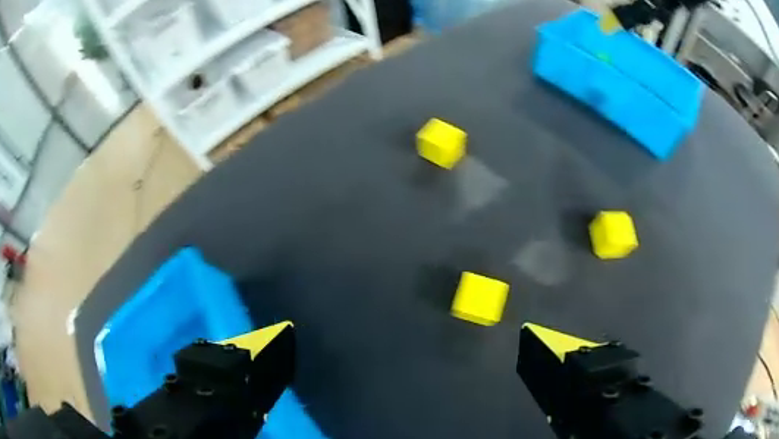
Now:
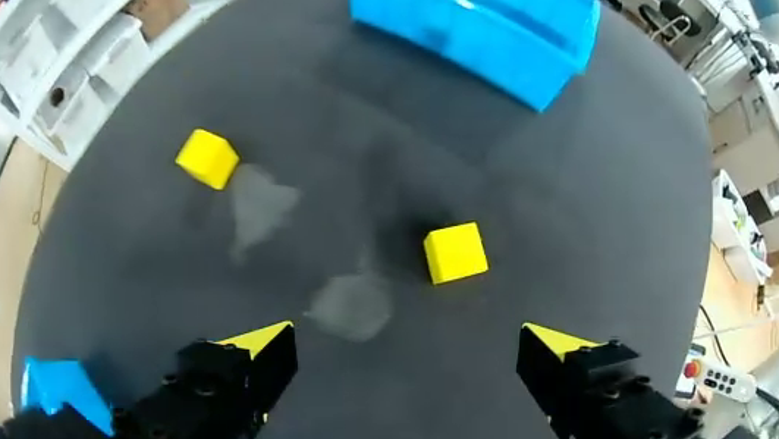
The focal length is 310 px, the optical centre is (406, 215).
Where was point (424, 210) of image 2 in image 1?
[592, 208]
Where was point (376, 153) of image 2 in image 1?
[560, 167]
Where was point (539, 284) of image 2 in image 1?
[660, 275]
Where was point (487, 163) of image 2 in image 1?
[629, 188]
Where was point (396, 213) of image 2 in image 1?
[574, 208]
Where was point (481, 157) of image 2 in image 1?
[626, 184]
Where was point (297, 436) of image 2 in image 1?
[474, 366]
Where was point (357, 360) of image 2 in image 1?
[540, 304]
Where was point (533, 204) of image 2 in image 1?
[657, 221]
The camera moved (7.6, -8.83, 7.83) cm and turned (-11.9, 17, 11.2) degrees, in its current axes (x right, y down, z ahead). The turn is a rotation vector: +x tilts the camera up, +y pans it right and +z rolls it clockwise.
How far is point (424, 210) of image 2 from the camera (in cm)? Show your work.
Same point in image 1: (592, 208)
Lens distortion: too large to triangulate
Depth ≈ 21.9 cm
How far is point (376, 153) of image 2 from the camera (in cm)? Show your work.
Same point in image 1: (560, 167)
Lens distortion: too large to triangulate
Depth ≈ 22.9 cm
